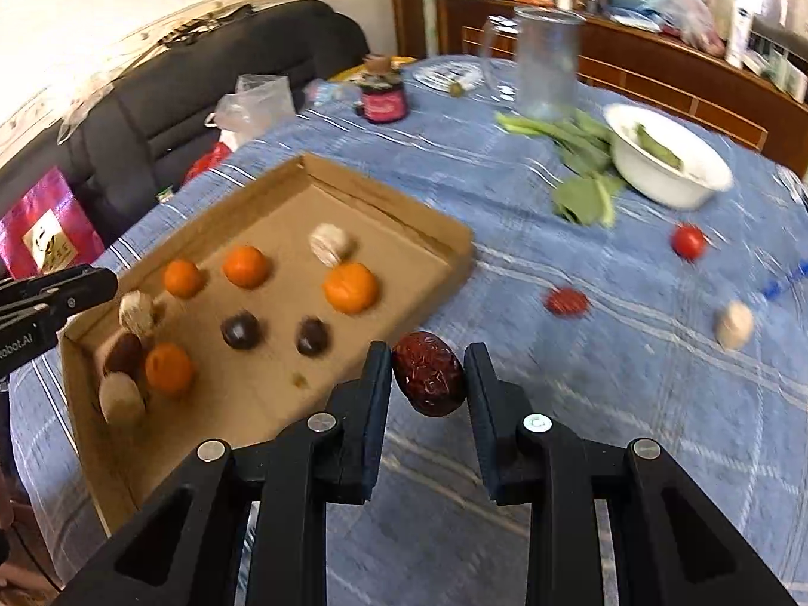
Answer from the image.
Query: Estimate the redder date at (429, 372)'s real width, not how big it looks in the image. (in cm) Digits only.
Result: 2.1
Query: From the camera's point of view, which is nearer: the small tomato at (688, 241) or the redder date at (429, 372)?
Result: redder date
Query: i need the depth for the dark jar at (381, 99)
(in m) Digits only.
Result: 0.427
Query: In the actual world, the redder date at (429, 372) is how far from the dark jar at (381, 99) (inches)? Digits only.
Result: 15.6
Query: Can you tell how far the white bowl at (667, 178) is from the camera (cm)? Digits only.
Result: 27.3
